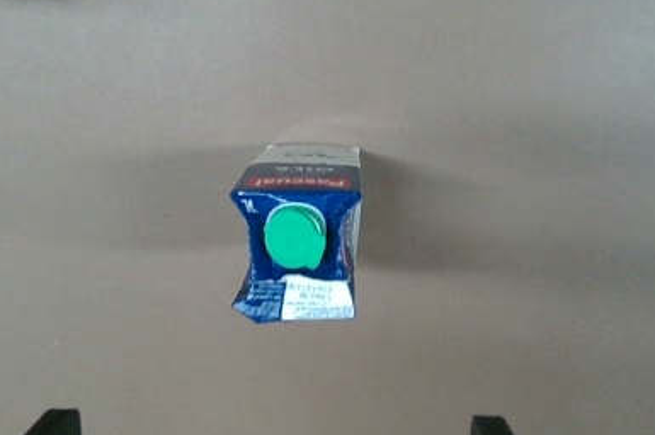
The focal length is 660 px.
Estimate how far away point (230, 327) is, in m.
0.574
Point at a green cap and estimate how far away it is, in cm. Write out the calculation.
Pixel: (296, 230)
Edge pixels: (295, 204), (295, 269)
Span in the image = 269 − 204 = 65 px
True span ≈ 3.4 cm
Distance from the camera = focal length × true span / span in the image = 660 × 3.4 / 65 = 34.5 cm
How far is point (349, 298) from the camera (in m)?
0.349
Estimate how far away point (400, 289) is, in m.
0.561
